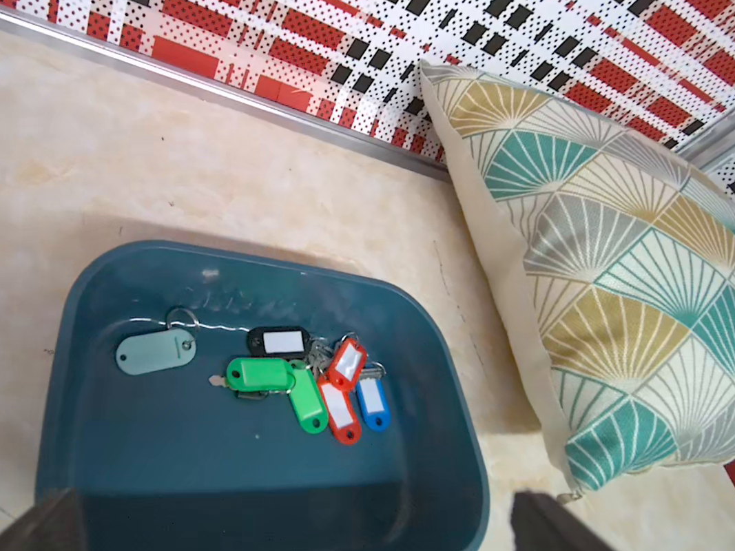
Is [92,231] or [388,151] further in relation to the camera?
[388,151]

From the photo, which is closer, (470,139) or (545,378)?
(545,378)

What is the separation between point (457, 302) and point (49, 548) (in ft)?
1.429

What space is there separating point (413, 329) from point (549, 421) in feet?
0.392

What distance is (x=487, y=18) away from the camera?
20.43 inches

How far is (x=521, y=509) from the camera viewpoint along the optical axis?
99 millimetres

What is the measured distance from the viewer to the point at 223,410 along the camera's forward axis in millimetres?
288

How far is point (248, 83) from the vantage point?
506 millimetres

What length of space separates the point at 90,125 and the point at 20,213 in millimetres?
100

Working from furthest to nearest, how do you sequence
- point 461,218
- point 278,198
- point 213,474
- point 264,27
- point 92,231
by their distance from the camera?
point 461,218 → point 264,27 → point 278,198 → point 92,231 → point 213,474

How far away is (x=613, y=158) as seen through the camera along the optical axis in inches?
17.87

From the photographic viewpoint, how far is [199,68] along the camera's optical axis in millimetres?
475

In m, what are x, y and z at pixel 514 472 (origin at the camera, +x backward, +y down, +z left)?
(-0.417, 0.152, -0.117)

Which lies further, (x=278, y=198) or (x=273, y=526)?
(x=278, y=198)

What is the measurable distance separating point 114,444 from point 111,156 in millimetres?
208

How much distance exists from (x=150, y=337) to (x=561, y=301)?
0.307m

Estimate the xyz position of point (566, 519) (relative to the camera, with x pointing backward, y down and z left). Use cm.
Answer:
(-8.9, 3.9, -3.3)

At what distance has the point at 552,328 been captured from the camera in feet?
1.277

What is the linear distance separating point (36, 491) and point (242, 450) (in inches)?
5.22

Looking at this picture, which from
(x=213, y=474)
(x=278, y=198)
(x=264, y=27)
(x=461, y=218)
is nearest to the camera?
(x=213, y=474)

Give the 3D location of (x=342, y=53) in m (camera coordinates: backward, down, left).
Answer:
(-0.514, -0.234, 0.030)

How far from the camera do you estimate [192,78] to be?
17.87 inches

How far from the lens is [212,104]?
429 millimetres
